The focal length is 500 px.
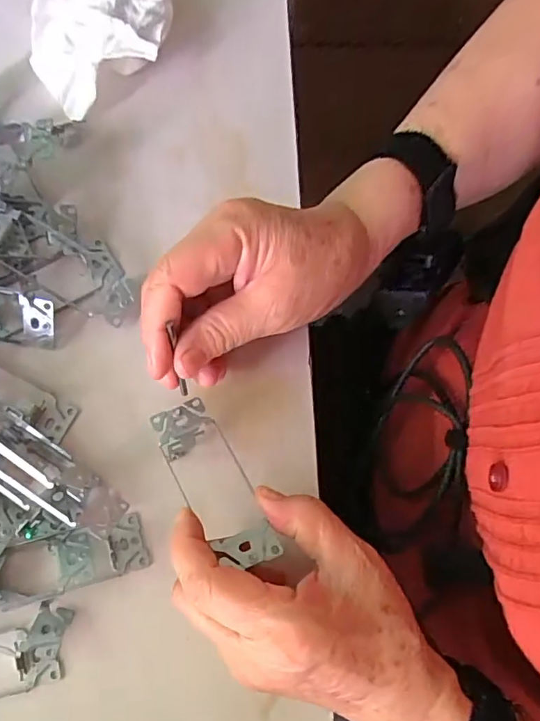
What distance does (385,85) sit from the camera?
36.37 inches

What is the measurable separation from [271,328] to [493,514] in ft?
0.458

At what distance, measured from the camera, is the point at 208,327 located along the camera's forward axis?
275 mm

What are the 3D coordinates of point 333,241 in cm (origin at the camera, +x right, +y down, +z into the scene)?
(2.6, -5.4, 29.2)

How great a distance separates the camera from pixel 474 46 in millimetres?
356

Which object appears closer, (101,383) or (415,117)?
(101,383)

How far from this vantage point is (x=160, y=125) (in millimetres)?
397

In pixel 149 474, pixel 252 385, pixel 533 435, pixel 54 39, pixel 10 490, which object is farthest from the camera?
pixel 54 39

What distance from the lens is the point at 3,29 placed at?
1.354 ft

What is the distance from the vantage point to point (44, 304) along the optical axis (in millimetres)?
298

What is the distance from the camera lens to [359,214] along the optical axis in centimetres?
31.4

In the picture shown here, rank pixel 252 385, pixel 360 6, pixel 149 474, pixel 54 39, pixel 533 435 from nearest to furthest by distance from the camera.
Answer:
pixel 533 435 < pixel 149 474 < pixel 252 385 < pixel 54 39 < pixel 360 6

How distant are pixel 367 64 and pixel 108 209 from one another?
646 mm

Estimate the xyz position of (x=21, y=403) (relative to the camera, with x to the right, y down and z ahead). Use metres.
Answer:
(-0.151, 0.028, 0.279)

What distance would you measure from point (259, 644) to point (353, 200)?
9.50 inches

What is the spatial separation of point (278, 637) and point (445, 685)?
92 millimetres

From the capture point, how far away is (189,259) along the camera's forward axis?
0.868 feet

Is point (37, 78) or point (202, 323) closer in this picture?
point (202, 323)

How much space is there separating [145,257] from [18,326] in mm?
99

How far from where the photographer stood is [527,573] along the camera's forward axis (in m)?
0.205

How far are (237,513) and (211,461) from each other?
37mm

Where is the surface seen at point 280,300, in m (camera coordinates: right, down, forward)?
(0.000, -0.025, 0.282)

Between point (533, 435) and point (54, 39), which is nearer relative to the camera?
point (533, 435)
